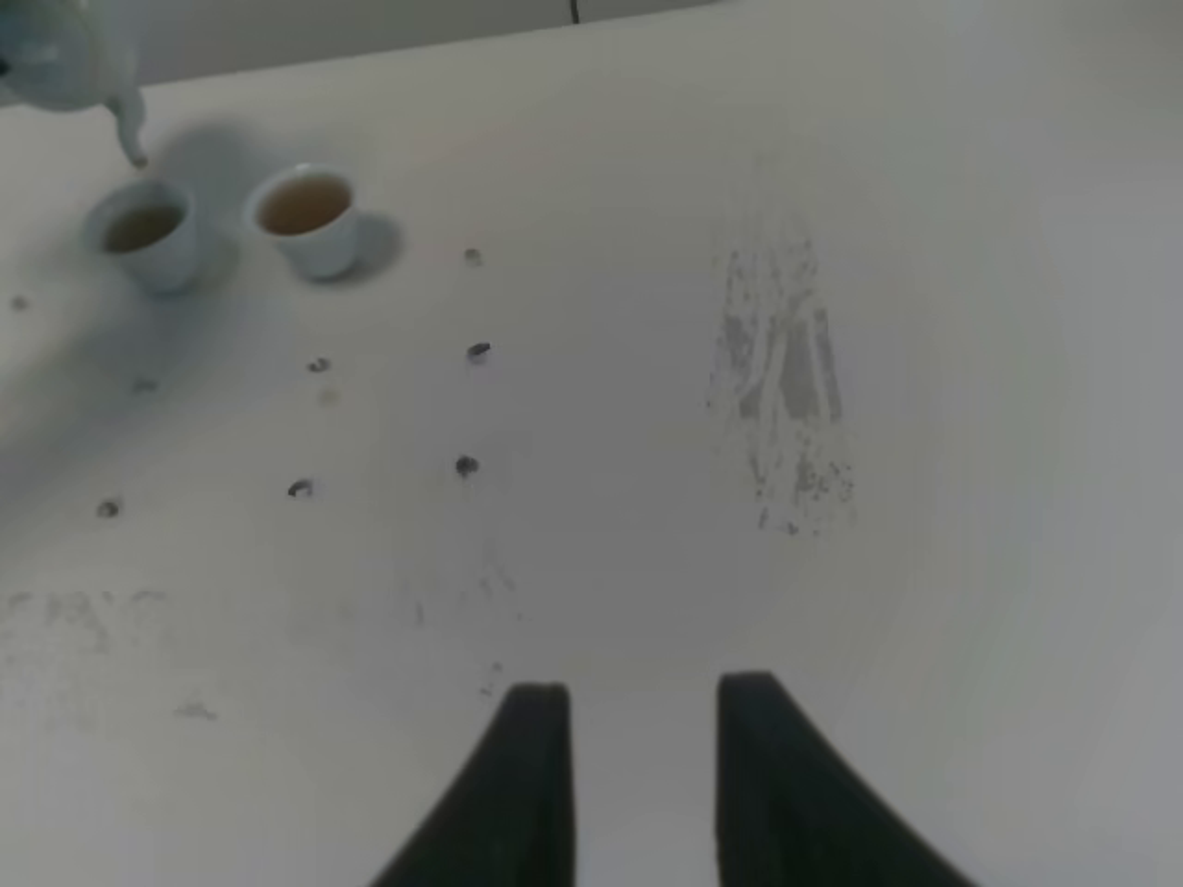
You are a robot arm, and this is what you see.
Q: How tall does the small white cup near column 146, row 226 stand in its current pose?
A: I'd say 3.9 centimetres.
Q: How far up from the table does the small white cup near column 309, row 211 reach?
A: I'd say 4.3 centimetres.
